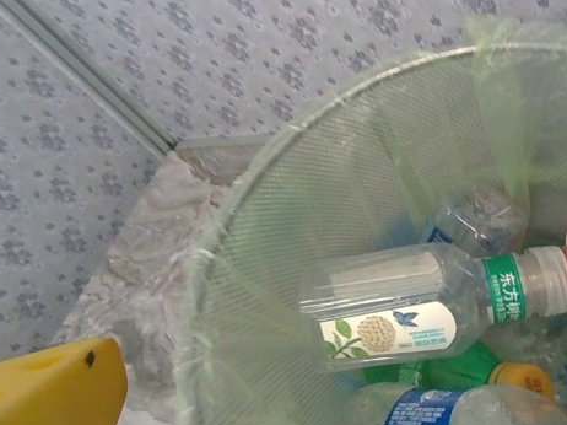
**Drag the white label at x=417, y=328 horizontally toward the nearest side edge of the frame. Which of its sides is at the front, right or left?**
right

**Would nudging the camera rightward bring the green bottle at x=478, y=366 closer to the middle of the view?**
yes

